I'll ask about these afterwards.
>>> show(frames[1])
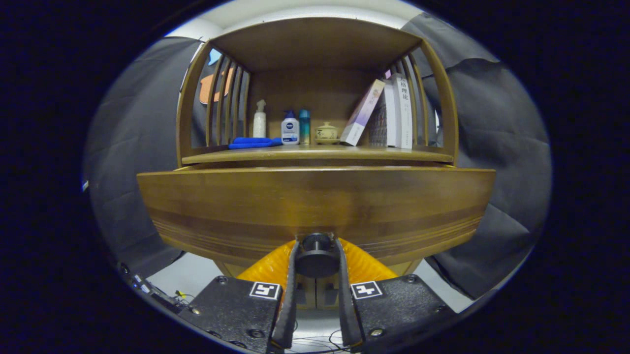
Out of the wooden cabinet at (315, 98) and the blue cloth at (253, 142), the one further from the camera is the wooden cabinet.
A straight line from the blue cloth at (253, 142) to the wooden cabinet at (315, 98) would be 292 mm long.
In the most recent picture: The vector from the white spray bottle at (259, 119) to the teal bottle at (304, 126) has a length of 161 mm.
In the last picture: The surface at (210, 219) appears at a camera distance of 134 mm.
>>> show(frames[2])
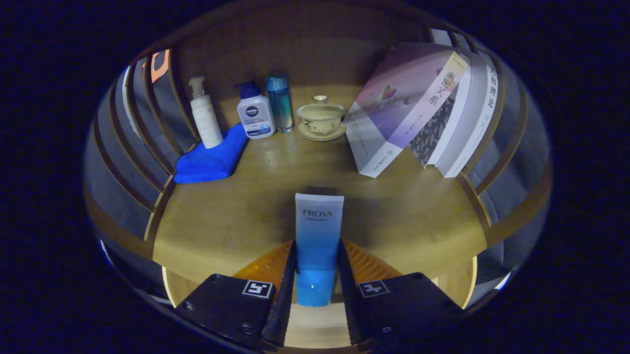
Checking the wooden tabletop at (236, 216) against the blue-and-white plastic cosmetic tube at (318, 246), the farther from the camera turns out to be the wooden tabletop.
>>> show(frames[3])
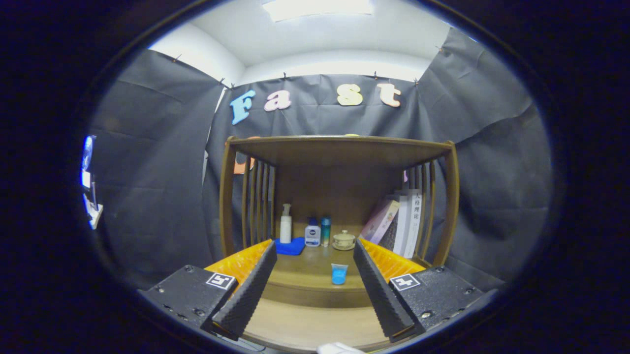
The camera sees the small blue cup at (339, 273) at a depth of 315 mm.
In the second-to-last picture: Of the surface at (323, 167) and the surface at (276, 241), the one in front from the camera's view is the surface at (276, 241).
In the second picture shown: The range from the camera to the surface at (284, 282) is 73 mm.
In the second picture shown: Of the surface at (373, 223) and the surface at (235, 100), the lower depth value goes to the surface at (373, 223).
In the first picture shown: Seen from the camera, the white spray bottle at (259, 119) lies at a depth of 480 mm.
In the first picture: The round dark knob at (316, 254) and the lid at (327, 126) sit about 453 mm from each other.
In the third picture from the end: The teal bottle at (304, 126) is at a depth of 516 mm.
